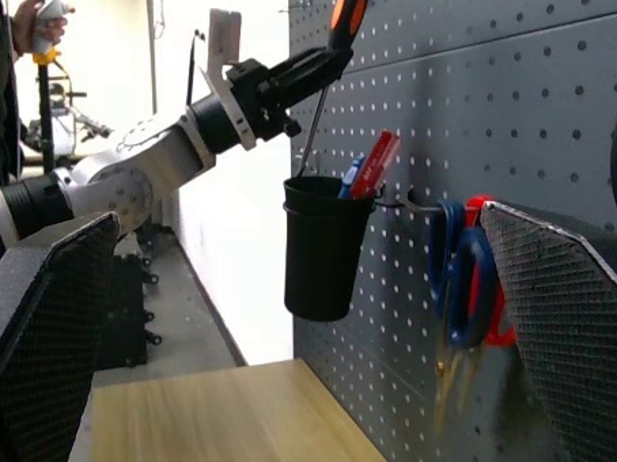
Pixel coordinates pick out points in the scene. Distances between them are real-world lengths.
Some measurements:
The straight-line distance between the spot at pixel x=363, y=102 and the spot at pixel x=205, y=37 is 21.3 cm.
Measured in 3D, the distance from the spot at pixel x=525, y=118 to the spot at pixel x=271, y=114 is 18.0 cm.
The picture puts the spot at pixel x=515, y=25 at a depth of 35.2 cm.
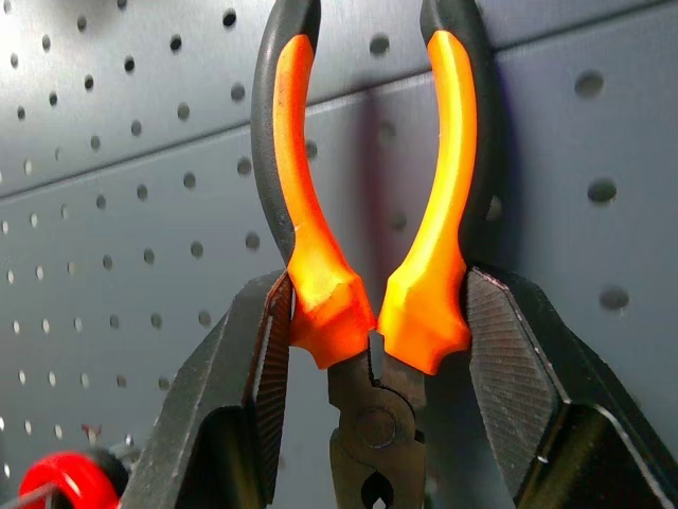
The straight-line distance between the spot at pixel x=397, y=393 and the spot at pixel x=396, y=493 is 2.1 cm.
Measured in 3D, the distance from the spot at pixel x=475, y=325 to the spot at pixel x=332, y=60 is 8.9 cm.
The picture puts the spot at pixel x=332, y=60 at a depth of 12.7 cm.
